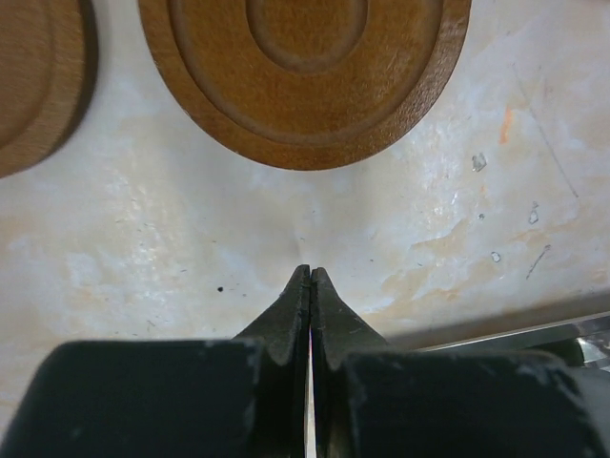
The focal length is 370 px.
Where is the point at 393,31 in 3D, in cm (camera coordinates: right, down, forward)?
(2.9, -6.9, 12.9)

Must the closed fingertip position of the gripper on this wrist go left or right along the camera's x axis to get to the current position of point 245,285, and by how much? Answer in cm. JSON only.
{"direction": "left", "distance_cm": 3.0}

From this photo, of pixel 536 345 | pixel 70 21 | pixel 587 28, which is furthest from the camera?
pixel 536 345

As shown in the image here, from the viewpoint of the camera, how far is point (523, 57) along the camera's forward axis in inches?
5.62

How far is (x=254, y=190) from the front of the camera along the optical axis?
6.01 inches

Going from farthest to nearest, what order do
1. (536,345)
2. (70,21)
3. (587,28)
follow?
(536,345)
(587,28)
(70,21)

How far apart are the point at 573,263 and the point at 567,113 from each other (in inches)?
2.86

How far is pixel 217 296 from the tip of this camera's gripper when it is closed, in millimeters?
48

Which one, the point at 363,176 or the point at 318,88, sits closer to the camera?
the point at 318,88

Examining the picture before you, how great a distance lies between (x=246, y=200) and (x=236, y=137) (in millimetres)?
28

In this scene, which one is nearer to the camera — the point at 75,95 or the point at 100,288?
the point at 75,95

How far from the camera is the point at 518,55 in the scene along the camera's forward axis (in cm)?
14.2

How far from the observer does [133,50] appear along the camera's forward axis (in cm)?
13.1

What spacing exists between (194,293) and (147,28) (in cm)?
10.5

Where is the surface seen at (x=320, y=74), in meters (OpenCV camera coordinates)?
(0.004, -0.055, 0.133)

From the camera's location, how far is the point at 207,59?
12.6cm

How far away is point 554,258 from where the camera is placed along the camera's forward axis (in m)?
0.18

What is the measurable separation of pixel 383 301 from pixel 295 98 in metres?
0.10

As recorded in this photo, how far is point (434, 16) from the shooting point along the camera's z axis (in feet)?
0.42

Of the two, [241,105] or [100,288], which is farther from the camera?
[100,288]

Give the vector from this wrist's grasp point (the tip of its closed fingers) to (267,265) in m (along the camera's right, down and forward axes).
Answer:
(-0.020, -0.003, 0.016)

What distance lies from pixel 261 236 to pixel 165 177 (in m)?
0.04

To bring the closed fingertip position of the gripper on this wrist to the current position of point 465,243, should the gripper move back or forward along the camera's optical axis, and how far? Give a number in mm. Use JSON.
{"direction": "forward", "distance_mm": 20}

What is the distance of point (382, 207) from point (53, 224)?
5.37 inches

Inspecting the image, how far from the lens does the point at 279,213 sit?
157mm

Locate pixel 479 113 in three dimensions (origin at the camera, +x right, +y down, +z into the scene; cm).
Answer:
(6.9, -4.7, 14.9)

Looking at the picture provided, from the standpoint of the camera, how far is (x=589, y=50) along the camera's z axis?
144 millimetres
